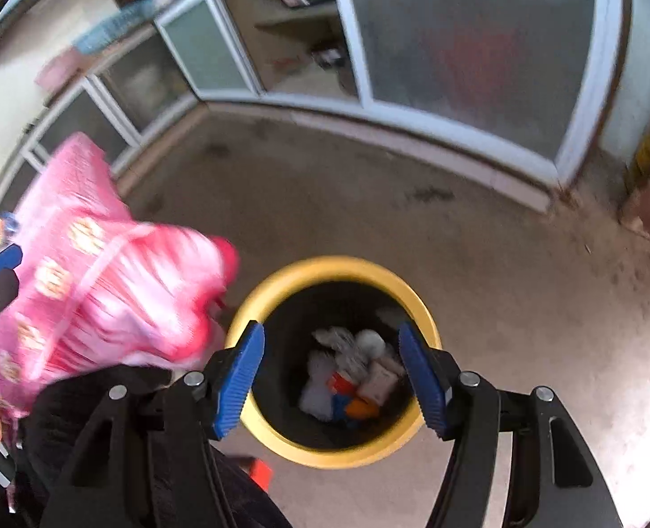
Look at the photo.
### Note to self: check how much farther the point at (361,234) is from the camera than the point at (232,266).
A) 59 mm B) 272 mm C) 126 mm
B

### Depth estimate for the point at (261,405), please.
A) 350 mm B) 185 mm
A

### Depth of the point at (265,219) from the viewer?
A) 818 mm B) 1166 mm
A

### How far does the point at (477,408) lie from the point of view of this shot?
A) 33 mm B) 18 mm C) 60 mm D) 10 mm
C

